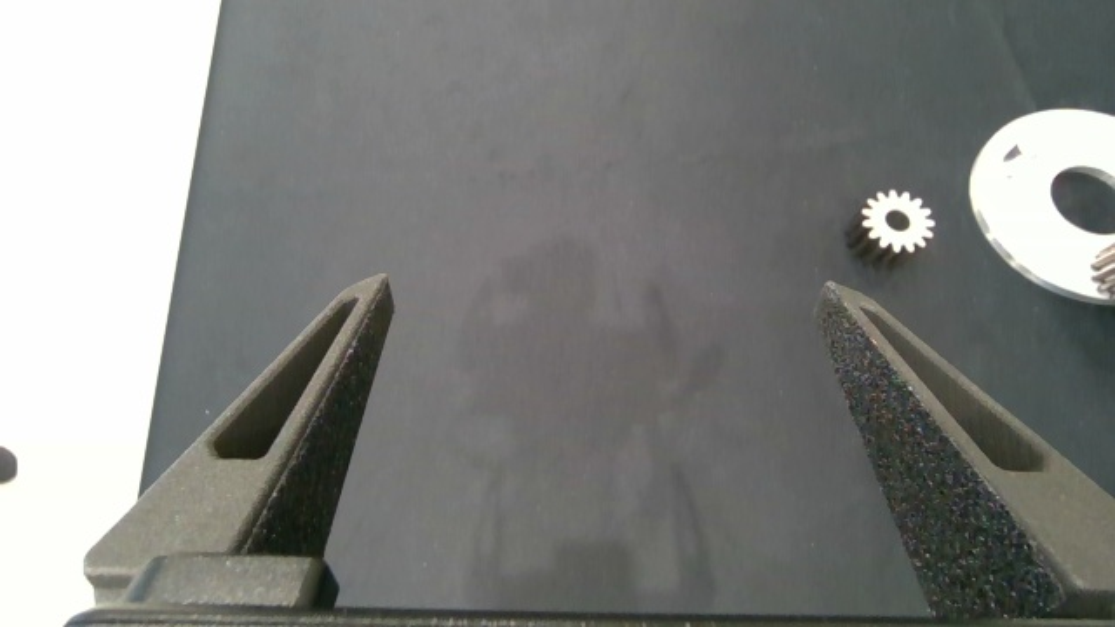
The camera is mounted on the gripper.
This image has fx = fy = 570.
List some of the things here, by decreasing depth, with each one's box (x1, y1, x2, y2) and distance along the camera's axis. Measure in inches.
1. white ring plate: [970, 110, 1115, 305], 14.6 in
2. small metal gear: [847, 190, 936, 261], 13.7 in
3. small metal gear: [1091, 244, 1115, 298], 13.4 in

